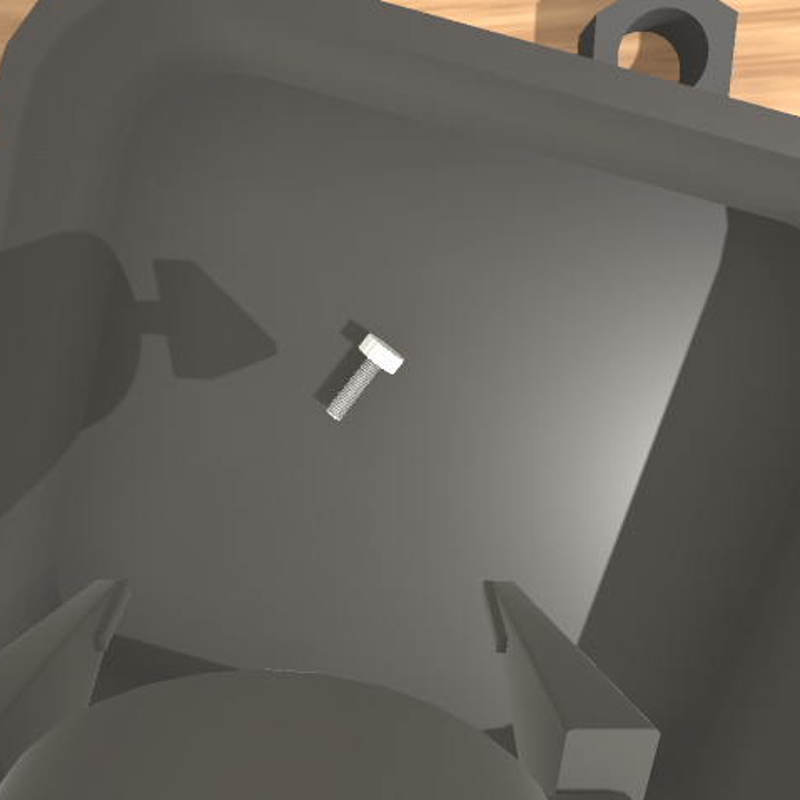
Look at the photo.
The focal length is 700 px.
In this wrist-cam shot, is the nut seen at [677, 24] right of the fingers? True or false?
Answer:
True.
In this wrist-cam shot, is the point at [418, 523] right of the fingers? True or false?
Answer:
True.
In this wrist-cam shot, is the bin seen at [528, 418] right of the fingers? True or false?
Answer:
True.
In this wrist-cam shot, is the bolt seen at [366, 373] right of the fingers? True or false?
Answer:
True.
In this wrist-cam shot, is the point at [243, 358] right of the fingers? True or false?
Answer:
False.
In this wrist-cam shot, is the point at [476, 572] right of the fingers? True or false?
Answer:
True.
